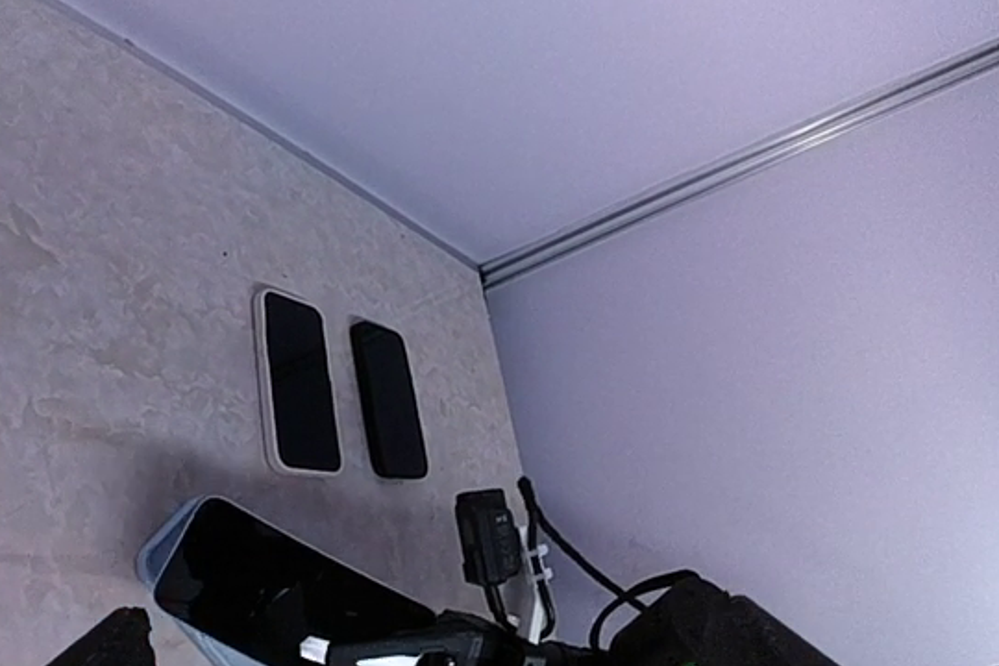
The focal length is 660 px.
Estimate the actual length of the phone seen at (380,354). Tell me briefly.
Best guess, 0.153 meters.
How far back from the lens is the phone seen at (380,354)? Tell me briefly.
Close to 0.624 meters.
